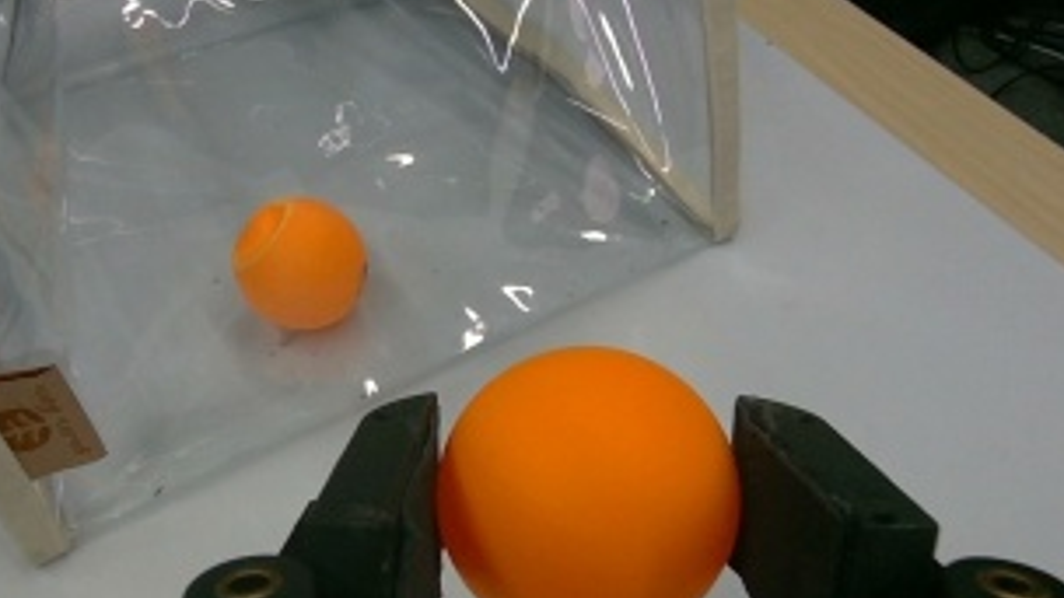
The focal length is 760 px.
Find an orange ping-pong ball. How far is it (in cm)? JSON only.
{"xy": [589, 491], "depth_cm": 7.3}
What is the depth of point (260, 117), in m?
0.304
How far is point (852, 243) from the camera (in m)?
0.287
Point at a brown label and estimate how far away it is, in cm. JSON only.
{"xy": [26, 400], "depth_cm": 17.2}
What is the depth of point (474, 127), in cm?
30.8
